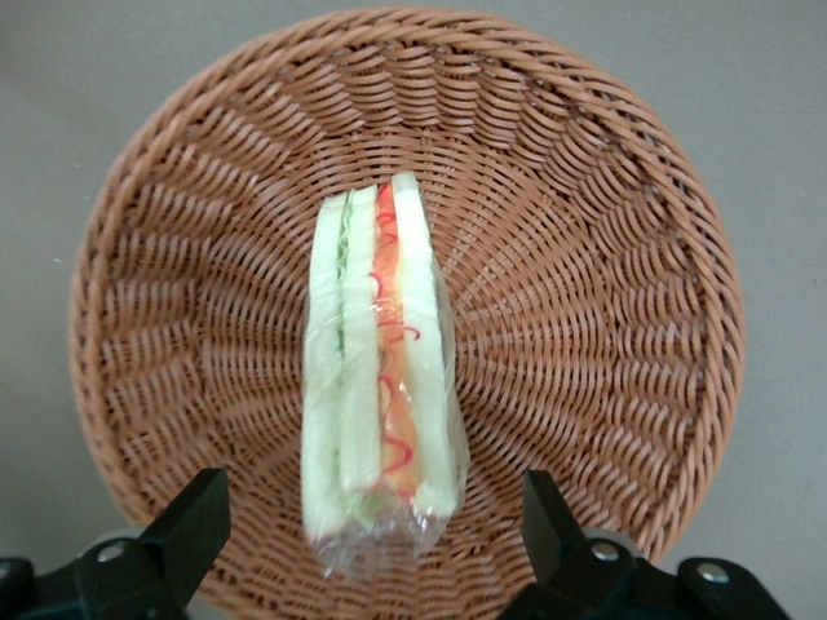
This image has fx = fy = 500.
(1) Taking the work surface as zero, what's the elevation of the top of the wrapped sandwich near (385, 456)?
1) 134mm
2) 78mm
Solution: 1)
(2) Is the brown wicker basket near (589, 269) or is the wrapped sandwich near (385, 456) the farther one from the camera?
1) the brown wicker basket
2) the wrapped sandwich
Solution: 1)
